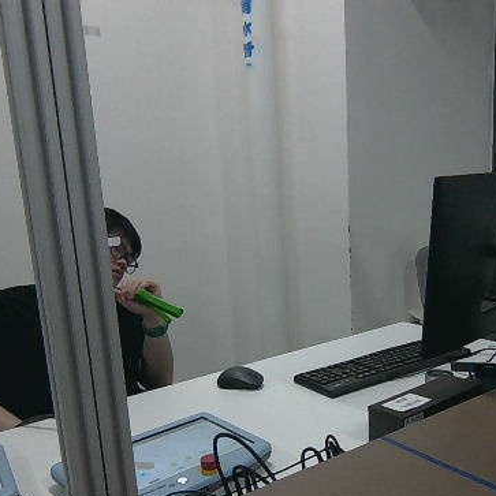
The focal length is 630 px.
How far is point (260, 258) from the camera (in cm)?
279.8
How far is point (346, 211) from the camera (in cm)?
248.0
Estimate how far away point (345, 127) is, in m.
2.407
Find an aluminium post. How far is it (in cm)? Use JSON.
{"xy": [41, 30], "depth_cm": 51.1}
